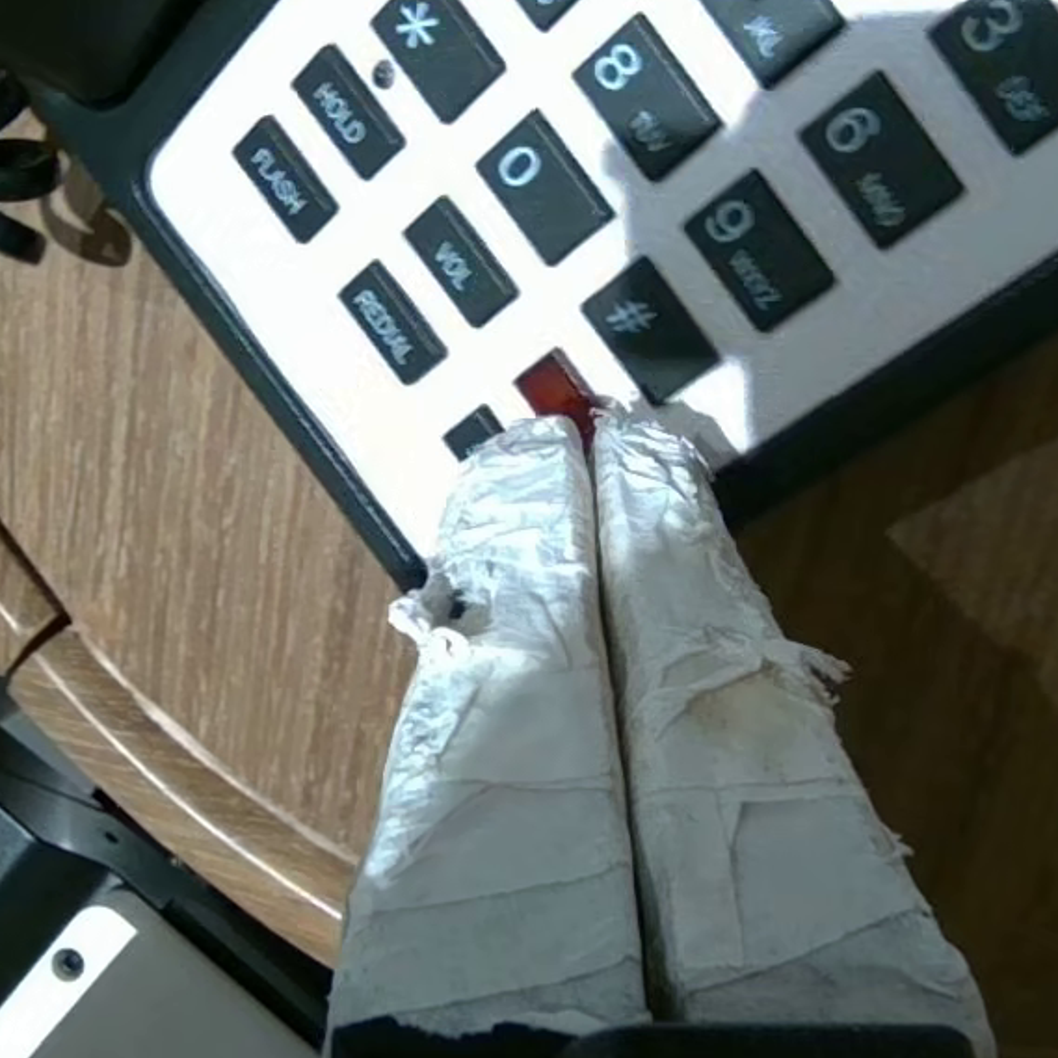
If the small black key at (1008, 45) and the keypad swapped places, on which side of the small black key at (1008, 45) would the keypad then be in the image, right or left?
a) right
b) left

a) right

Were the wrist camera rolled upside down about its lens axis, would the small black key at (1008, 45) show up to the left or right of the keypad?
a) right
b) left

b) left

